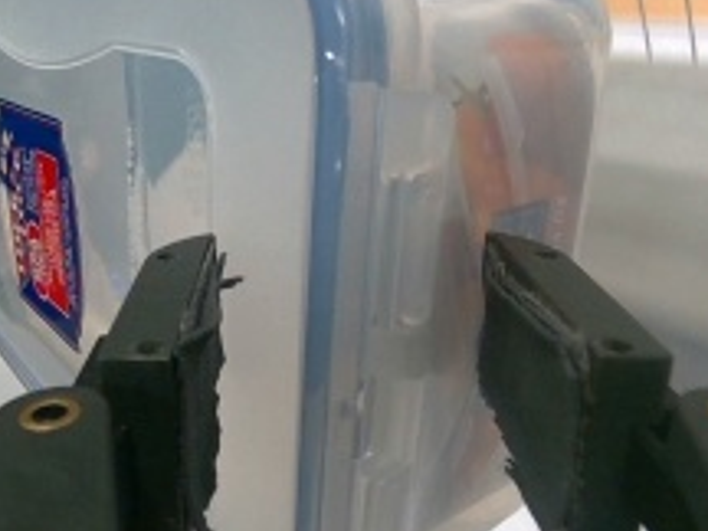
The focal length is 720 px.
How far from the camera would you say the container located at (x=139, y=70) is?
roughly 14.0 cm
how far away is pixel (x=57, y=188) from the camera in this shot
roughly 18.9 cm
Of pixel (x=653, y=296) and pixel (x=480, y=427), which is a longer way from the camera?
pixel (x=653, y=296)
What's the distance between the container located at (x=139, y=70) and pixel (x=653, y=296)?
roughly 24.5 cm
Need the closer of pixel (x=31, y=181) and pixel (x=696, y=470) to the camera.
pixel (x=696, y=470)
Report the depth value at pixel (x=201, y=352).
roughly 7.8 cm
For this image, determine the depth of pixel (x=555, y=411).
roughly 8.0 cm
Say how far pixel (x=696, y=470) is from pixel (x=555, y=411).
roughly 1.7 cm
